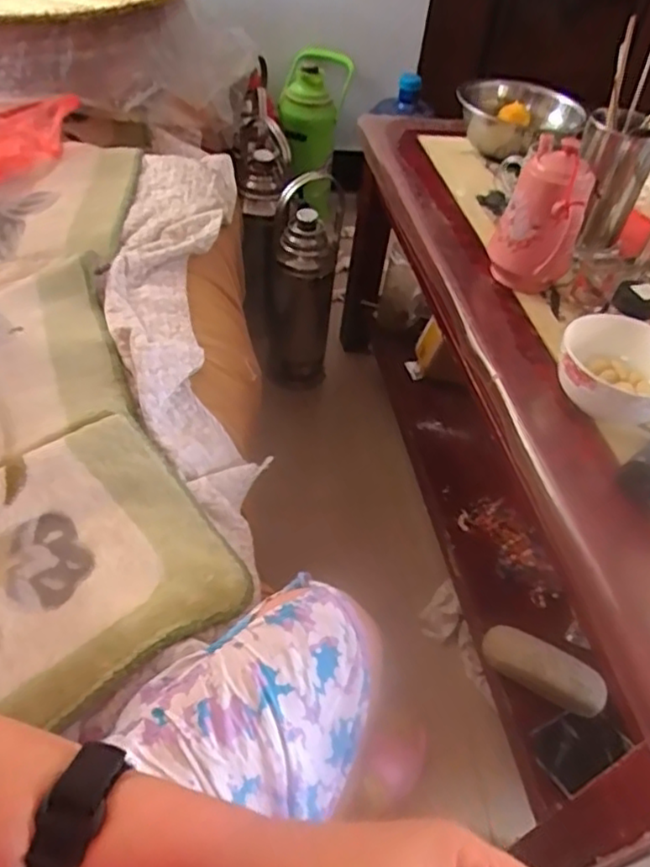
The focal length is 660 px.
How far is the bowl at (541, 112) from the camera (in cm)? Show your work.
Edges: (462, 116), (587, 116)
True span ≈ 21.6 cm
Apparent span = 587 - 462 = 125 px
Depth = focal length * true span / apparent span = 660 * 21.6 / 125 = 114.0 cm
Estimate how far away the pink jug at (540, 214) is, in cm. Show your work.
Edges: (577, 140), (514, 290)
True span ≈ 20.1 cm
Apparent span = sqrt((577 - 514)^2 + (290 - 140)^2) = 163 px
Depth = focal length * true span / apparent span = 660 * 20.1 / 163 = 81.4 cm
